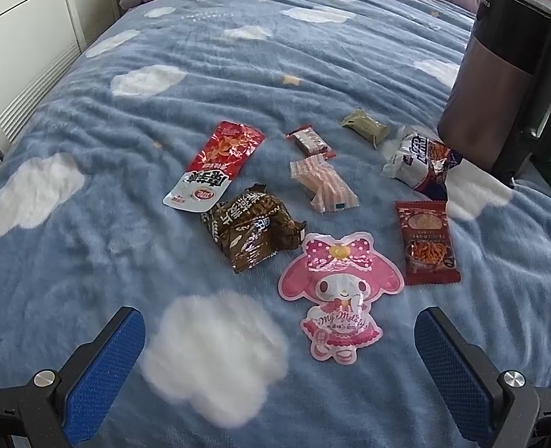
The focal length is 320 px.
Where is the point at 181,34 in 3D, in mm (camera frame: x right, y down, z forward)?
(-219, -437, 622)

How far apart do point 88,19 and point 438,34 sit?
1.475 meters

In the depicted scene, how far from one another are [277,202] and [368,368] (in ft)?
0.538

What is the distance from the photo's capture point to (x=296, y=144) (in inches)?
14.14

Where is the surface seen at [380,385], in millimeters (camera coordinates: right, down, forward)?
(81, 125, 214)

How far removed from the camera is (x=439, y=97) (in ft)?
1.417

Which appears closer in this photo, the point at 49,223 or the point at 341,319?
the point at 341,319

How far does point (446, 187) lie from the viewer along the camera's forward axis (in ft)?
0.990

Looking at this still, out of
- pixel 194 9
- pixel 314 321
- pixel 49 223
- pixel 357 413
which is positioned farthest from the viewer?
pixel 194 9

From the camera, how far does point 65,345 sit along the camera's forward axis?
231 millimetres

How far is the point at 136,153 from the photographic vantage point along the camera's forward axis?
36.8 cm

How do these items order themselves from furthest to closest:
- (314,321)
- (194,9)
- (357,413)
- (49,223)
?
(194,9), (49,223), (314,321), (357,413)

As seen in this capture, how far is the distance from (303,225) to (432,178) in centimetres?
14.9

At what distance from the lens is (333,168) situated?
335mm

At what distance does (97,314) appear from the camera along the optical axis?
252mm

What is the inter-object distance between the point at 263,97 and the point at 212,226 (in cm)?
22.0

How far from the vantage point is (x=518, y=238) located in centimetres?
27.6

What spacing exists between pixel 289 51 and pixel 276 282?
1.420 ft

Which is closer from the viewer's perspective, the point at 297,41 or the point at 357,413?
the point at 357,413

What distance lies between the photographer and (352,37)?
570 mm

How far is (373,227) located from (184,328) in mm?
193

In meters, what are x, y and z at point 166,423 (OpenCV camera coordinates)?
(-0.083, 0.152, 0.197)

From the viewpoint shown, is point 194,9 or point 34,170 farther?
point 194,9
